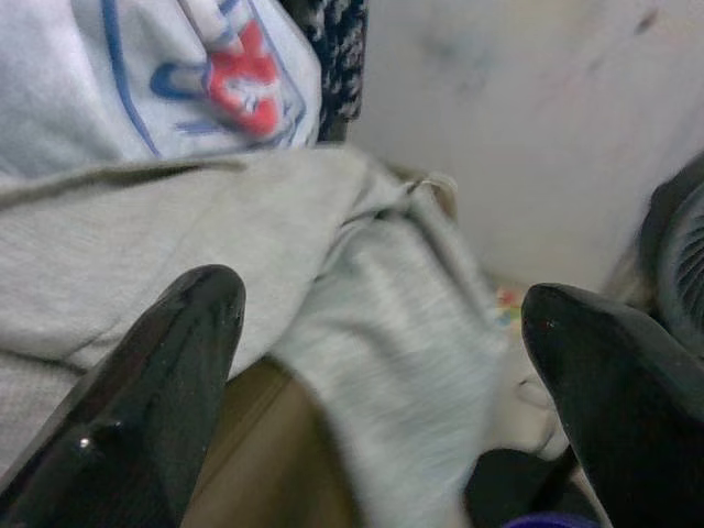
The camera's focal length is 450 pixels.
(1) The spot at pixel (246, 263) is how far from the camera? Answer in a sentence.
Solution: The distance from the camera to the spot at pixel (246, 263) is 16.7 cm.
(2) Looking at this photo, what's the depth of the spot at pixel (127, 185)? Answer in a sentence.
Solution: The distance from the camera to the spot at pixel (127, 185) comes out to 17.4 cm.
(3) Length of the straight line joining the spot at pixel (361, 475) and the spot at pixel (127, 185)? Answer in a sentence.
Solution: The direct distance between the spot at pixel (361, 475) and the spot at pixel (127, 185) works out to 15.0 cm.
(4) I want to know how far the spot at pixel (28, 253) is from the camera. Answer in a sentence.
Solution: The spot at pixel (28, 253) appears at a camera distance of 12.5 cm.
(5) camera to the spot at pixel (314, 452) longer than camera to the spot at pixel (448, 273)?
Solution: Nope
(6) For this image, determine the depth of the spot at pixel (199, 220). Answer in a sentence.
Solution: In this image, the depth of the spot at pixel (199, 220) is roughly 17.1 cm.
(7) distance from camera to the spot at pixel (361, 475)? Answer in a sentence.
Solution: The scene depth at the spot at pixel (361, 475) is 18.7 cm.
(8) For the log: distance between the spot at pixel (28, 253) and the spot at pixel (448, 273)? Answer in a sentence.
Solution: A string stretched from the spot at pixel (28, 253) to the spot at pixel (448, 273) would measure 19.2 cm.
